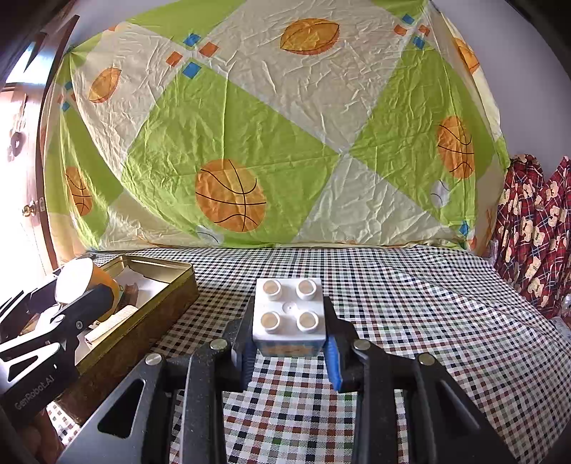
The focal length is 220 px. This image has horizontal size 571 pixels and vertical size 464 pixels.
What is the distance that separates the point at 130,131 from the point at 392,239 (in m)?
0.682

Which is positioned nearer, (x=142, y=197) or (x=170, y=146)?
(x=170, y=146)

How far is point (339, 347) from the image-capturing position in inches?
2.98

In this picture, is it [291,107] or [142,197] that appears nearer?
[291,107]

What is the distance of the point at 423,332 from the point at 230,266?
1.161 feet

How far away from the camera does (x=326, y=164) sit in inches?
16.43

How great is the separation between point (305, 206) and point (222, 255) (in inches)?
8.28

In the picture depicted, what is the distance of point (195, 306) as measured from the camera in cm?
29.5

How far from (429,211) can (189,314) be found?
532 mm

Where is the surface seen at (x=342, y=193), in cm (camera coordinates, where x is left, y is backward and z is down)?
(-11.3, -43.7, -10.9)

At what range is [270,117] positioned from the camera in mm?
386

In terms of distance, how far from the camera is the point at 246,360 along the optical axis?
74 millimetres

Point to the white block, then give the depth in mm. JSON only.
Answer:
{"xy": [289, 313], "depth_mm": 94}

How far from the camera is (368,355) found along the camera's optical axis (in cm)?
6.8

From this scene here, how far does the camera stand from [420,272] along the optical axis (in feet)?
1.187

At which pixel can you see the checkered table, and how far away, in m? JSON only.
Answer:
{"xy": [428, 321], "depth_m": 0.238}

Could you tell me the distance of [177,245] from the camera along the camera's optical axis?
0.516 metres

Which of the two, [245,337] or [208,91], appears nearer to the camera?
[245,337]

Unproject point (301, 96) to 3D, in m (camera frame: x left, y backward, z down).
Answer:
(-0.026, -0.371, -0.302)
